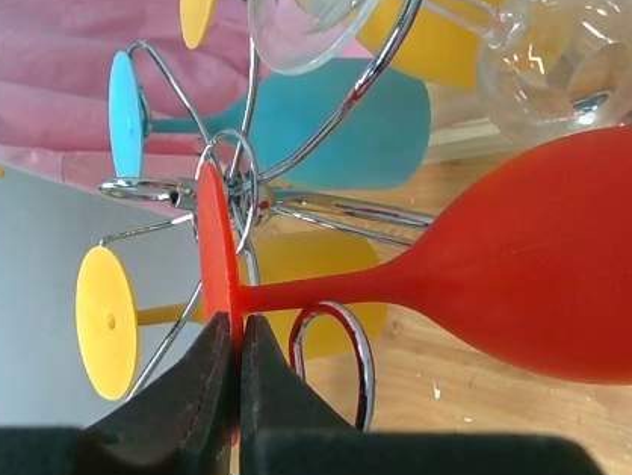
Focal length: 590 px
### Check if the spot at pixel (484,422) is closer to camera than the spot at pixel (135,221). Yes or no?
yes

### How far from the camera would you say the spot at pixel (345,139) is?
Looking through the camera, the spot at pixel (345,139) is about 32.4 cm away.

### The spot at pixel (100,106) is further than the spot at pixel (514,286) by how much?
Depth-wise, the spot at pixel (100,106) exceeds the spot at pixel (514,286) by 51.3 cm.

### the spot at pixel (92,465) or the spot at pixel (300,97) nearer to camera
Checking the spot at pixel (92,465) against the spot at pixel (300,97), the one with less depth is the spot at pixel (92,465).

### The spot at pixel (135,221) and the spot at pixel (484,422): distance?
The real-world distance between the spot at pixel (135,221) and the spot at pixel (484,422) is approximately 63.8 cm.

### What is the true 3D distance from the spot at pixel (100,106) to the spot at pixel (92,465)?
A straight line from the spot at pixel (100,106) to the spot at pixel (92,465) would be 66.9 cm long.

